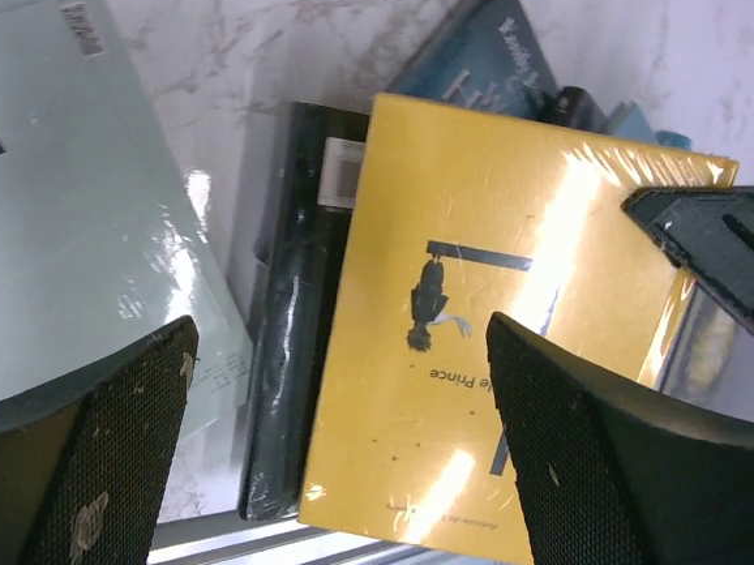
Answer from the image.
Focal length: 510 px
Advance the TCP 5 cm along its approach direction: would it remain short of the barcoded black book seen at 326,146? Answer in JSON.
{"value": true}
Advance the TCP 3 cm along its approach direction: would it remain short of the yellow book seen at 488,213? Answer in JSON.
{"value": true}
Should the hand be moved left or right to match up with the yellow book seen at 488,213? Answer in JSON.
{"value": "right"}
